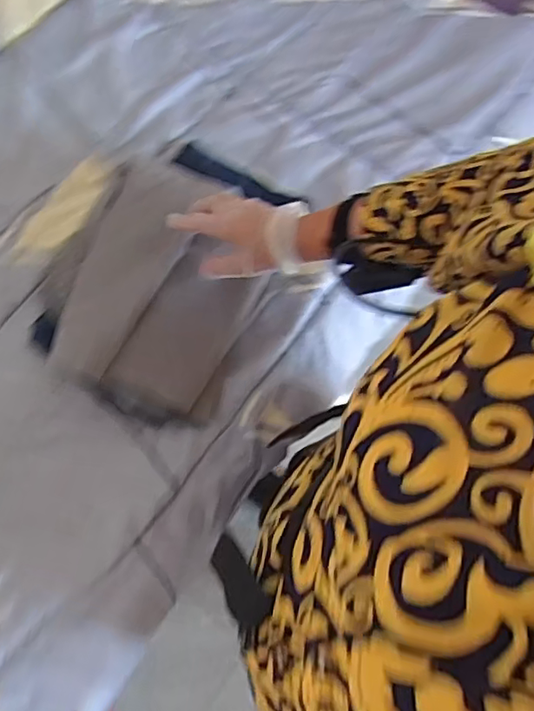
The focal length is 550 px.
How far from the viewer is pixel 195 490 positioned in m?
0.691

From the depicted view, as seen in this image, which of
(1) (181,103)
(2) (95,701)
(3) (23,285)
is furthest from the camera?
(1) (181,103)

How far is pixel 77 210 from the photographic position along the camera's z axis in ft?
2.354

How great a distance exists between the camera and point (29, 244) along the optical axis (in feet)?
2.319

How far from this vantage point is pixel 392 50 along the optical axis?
826 mm

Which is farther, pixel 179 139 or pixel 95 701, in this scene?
pixel 179 139

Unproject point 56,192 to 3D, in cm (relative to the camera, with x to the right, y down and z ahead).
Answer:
(-29.5, -22.8, 70.9)

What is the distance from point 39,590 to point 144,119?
24.89 inches

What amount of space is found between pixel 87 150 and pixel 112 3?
254mm

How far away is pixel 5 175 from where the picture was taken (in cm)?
70.4

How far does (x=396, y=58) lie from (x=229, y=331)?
50.6cm

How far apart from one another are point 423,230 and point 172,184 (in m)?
0.367

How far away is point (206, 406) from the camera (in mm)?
694

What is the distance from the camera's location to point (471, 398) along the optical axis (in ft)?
0.745

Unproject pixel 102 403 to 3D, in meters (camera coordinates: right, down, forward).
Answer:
(-0.206, 0.058, 0.675)

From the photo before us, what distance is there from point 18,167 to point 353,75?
1.710 feet

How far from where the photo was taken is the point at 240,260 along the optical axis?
1.921 feet

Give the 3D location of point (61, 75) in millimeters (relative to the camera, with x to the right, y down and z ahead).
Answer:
(-304, -417, 727)

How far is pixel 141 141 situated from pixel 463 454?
67.8 centimetres

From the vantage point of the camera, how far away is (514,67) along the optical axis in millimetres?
837

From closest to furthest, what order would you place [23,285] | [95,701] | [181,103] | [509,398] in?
[509,398] → [95,701] → [23,285] → [181,103]

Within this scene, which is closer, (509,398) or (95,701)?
(509,398)

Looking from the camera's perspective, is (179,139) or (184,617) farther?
(184,617)
